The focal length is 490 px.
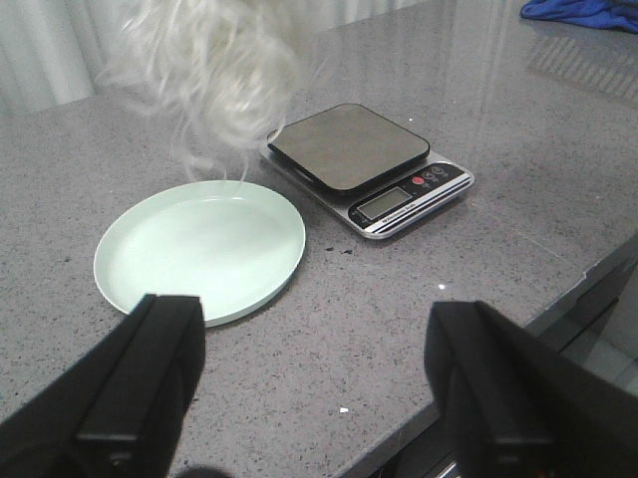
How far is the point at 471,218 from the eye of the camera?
18.84 inches

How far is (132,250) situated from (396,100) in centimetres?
41.3

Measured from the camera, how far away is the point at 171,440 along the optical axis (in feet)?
0.290

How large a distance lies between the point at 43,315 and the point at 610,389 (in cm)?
42.7

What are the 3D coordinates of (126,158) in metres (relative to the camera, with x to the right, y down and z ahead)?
(-0.231, -0.069, 0.587)

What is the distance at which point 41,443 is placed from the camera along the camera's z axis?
0.067m

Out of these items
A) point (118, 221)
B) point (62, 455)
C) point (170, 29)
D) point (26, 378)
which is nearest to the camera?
point (62, 455)

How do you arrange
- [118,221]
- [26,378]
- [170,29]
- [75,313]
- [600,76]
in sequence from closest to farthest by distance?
[170,29] < [26,378] < [75,313] < [118,221] < [600,76]

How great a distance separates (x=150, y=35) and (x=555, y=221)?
38.8cm

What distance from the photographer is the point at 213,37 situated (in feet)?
1.042

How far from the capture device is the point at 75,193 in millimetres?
534

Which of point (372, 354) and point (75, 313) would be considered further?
point (75, 313)

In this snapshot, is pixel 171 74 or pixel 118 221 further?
pixel 118 221

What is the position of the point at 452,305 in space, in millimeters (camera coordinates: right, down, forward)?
(29, 19, 106)

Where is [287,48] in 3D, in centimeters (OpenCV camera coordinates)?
(-2.2, -11.7, 34.0)

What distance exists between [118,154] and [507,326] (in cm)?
58.0

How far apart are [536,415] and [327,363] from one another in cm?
29.1

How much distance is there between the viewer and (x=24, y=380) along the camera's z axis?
356 mm

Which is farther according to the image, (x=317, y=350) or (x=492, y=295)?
(x=492, y=295)

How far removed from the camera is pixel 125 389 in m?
0.080

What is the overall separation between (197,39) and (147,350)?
0.889 feet

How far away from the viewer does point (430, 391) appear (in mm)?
339

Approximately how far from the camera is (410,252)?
0.444 metres
